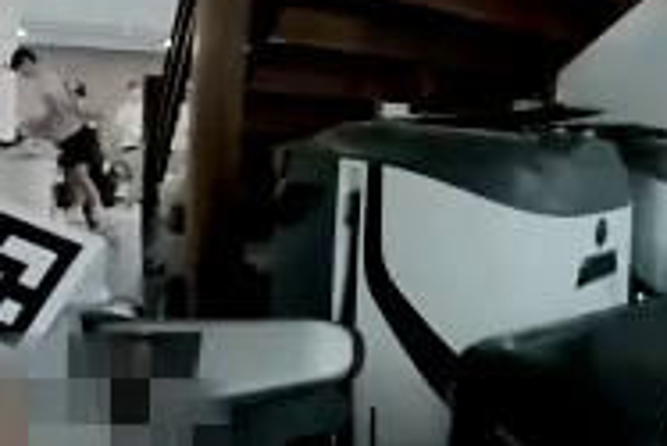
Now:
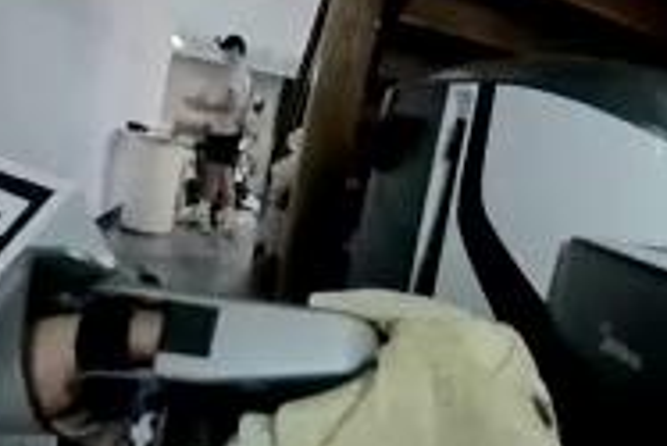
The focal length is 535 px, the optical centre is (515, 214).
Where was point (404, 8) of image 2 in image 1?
[272, 30]
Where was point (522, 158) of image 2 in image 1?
[413, 232]
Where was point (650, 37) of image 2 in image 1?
[510, 27]
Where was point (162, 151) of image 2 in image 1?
[30, 166]
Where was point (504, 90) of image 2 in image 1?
[390, 172]
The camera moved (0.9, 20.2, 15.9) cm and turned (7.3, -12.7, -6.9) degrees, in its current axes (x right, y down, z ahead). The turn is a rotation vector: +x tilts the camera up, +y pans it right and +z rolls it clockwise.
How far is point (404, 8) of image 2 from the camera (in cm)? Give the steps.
In image 1: (272, 30)
Lens distortion: too large to triangulate
Depth ≈ 157.2 cm
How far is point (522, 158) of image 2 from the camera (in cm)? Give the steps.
In image 1: (413, 232)
Lens distortion: small
Without the rotation = (413, 232) rotated by (-7.3, 12.7, 6.9) degrees = (527, 295)
Shift in y = 295 - 158 = 137 px
Pixels from centre = 295 - 214 = 81 px
Depth = (focal length * move down - pixels from centre * move ahead) / shift = (535 * 20.2 - 81 * 15.9) / 137 = (10807 - 1287.9) / 137 = 9519.1 / 137 = 69.5 cm
